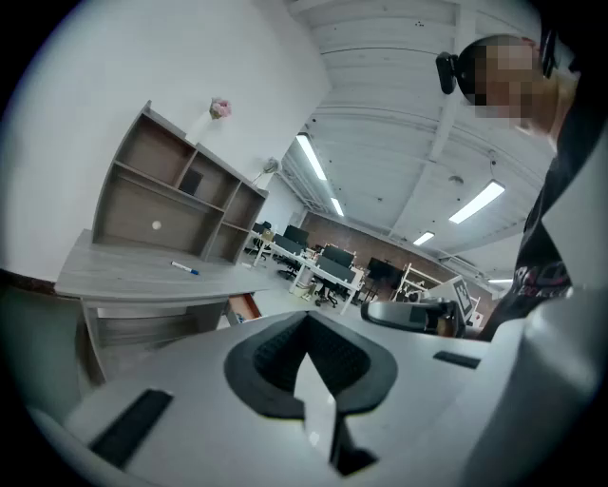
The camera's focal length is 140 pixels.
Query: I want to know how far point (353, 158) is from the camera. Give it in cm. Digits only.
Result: 230.8
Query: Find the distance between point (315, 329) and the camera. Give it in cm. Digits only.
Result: 9.4
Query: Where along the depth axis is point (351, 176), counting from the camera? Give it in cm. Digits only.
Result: 288.3
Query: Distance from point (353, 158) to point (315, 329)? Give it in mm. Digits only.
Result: 2904
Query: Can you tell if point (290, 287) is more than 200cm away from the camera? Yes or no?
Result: yes
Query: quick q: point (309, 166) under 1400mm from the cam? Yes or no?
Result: no
